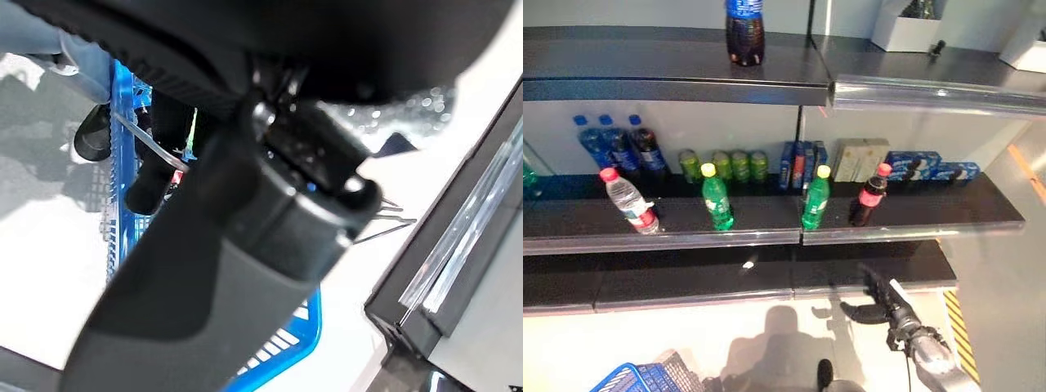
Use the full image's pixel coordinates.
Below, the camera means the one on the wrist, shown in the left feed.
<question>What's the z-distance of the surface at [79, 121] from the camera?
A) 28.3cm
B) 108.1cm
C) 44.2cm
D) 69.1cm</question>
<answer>C</answer>
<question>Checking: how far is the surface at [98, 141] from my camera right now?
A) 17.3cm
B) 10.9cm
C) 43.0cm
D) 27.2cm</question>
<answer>C</answer>
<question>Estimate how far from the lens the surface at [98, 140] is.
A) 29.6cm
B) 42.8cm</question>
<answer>B</answer>
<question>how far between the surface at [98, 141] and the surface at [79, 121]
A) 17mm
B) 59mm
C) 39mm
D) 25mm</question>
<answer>B</answer>
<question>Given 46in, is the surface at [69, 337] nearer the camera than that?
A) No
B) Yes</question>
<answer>B</answer>
